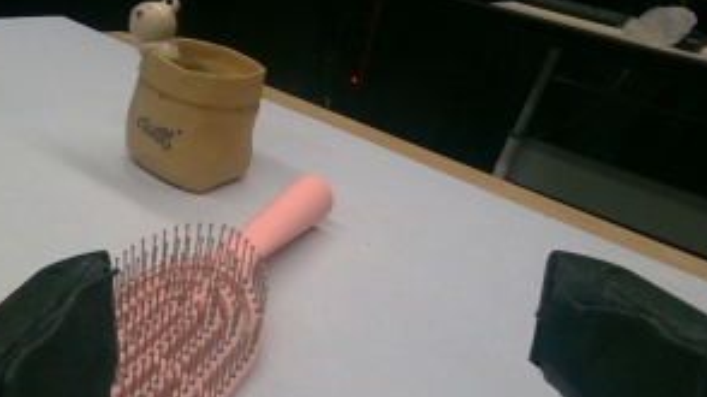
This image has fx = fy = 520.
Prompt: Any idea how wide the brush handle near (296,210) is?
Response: ~0.9 inches

